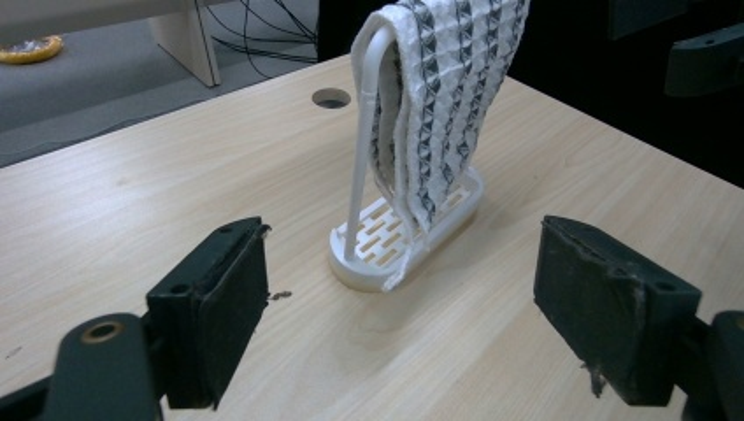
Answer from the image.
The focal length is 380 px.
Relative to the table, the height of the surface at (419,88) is 16.9 cm.
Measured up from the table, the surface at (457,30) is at 18.4 cm.
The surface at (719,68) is 19.2 cm above the table.
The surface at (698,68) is 19.1 cm above the table.
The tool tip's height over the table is 16.9 cm.
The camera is 25.6 cm above the table.
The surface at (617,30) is 18.0 cm above the table.
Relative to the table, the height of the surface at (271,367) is 0.0 cm.
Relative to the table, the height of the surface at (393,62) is 17.1 cm.
